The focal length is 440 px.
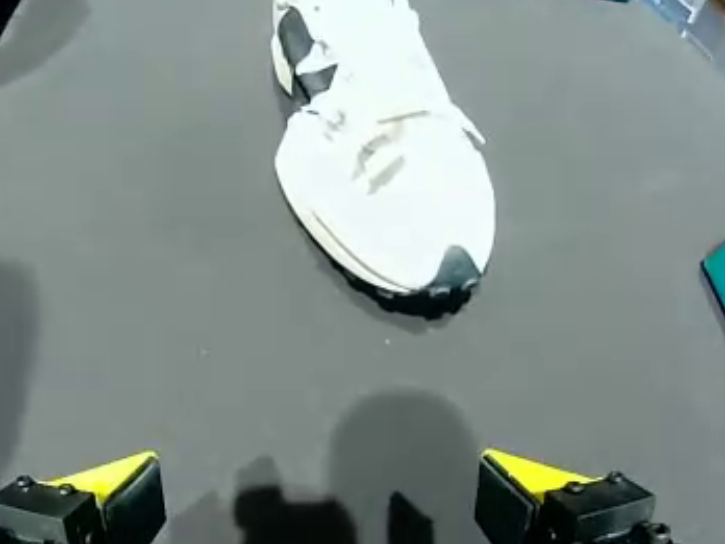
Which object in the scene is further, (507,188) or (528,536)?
(507,188)

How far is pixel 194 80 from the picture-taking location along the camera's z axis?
32.9cm

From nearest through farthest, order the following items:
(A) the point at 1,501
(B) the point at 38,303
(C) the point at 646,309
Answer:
(A) the point at 1,501
(B) the point at 38,303
(C) the point at 646,309

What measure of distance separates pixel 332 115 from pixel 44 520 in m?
0.21

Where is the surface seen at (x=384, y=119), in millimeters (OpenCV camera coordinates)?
(12, -75, 209)

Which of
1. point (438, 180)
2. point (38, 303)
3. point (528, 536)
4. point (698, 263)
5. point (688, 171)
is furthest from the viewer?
point (688, 171)

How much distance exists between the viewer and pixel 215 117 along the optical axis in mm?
306

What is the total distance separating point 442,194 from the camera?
204 mm

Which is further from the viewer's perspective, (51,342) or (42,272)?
(42,272)

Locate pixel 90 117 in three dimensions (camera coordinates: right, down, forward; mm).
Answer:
(-226, -136, 308)

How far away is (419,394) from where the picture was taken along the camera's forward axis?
0.22 meters

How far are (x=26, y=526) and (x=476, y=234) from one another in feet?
0.67

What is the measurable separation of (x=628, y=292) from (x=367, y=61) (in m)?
0.22

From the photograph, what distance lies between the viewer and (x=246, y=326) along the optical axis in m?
0.23

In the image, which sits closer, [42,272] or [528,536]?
[528,536]

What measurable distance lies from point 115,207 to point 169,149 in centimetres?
5.9

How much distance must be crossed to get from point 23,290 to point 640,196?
456mm

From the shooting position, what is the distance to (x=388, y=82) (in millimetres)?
209

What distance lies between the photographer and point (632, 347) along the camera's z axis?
0.783 feet

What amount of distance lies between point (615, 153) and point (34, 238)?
1.495 ft

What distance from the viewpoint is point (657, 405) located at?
22.1 cm

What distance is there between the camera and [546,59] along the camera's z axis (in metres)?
0.38

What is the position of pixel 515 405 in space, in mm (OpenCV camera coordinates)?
(83, 70, 219)
